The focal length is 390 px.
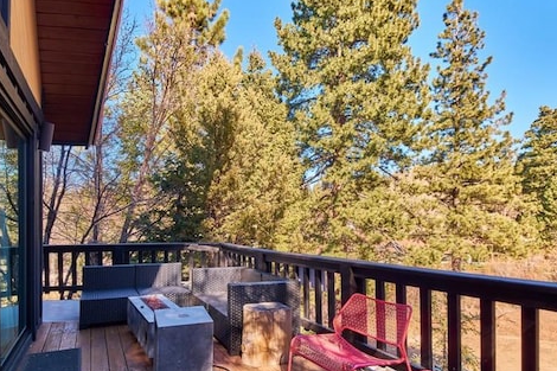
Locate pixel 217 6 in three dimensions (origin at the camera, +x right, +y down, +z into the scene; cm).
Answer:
(-182, -526, 1178)

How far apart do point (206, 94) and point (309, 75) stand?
4.07 meters

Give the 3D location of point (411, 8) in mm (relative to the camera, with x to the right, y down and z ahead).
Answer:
(4100, -5441, 12647)

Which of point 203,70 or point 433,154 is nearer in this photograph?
point 203,70

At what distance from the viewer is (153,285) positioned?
4.80 meters

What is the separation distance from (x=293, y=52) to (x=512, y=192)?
9.08 metres

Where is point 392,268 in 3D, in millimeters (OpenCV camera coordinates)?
(799, 586, 2782)

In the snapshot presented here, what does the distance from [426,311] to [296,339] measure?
89cm

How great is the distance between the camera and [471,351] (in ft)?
33.5

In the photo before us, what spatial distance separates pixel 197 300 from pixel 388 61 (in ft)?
33.3

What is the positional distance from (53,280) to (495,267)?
13525mm

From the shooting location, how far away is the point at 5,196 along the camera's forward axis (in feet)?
9.27

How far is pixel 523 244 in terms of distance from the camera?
13.6 meters

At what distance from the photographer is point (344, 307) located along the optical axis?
286 cm

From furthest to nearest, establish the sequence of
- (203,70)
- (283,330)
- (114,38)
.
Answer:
(203,70) > (114,38) > (283,330)

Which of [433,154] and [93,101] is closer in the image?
[93,101]

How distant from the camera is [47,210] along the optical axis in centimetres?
1059

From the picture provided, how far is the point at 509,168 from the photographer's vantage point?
46.6 ft

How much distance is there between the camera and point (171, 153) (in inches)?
433

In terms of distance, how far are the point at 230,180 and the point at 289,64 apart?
17.2 feet

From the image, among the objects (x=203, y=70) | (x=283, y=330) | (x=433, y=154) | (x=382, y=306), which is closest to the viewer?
(x=382, y=306)

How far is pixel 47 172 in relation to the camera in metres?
10.5

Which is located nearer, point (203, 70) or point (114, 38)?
point (114, 38)
